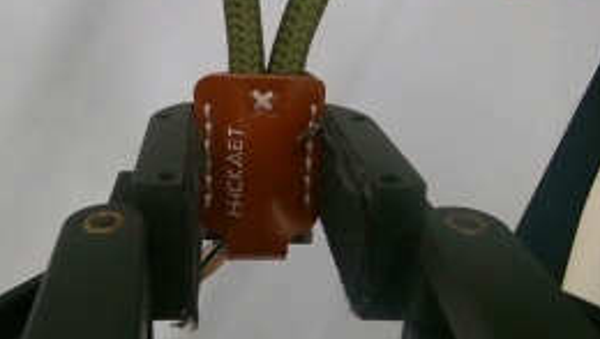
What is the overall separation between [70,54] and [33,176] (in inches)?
2.34

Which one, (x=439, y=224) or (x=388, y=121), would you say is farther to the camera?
(x=388, y=121)

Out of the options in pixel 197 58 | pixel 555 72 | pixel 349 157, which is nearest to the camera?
pixel 349 157

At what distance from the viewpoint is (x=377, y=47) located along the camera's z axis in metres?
0.26

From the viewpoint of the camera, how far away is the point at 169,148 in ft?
0.28

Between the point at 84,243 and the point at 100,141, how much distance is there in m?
0.17

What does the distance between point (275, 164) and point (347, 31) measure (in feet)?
0.57

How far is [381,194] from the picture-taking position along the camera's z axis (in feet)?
0.26

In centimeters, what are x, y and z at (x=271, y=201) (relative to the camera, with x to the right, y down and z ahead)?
(-0.6, 0.6, 9.9)

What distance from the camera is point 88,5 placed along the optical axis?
22.4 cm

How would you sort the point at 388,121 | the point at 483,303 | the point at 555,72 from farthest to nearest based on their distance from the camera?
the point at 555,72, the point at 388,121, the point at 483,303

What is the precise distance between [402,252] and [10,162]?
0.634ft

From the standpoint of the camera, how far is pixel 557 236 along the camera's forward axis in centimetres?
36.1

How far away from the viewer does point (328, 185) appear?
9.8 cm

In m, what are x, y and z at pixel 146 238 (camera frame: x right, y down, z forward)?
(-0.023, 0.010, 0.072)

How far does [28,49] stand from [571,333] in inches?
9.08

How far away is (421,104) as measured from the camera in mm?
263

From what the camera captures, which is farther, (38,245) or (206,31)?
(206,31)

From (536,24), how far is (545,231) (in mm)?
144

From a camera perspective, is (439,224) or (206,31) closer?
(439,224)

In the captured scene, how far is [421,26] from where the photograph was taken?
0.27 metres

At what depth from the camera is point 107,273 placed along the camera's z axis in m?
0.06

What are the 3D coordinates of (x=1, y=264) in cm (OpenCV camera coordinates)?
(-13.1, 4.2, 20.4)
